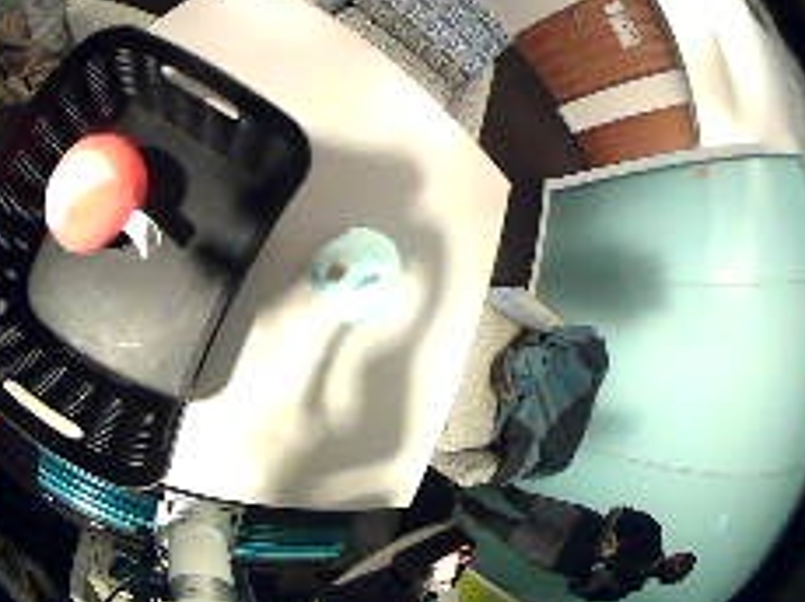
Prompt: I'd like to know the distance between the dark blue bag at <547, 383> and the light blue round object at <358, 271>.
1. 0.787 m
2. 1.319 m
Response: 2

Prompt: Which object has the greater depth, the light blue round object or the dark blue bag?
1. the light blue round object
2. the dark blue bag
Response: 2

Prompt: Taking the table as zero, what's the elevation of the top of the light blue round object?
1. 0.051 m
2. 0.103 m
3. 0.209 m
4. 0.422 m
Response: 2

